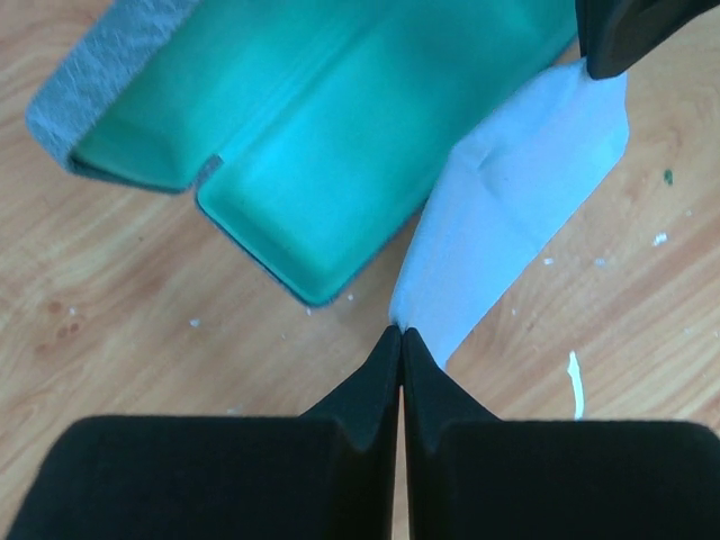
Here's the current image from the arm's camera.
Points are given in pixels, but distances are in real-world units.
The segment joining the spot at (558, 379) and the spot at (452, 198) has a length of 4 in.
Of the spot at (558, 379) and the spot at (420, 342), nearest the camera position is the spot at (420, 342).
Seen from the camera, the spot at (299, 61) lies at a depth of 7 in.
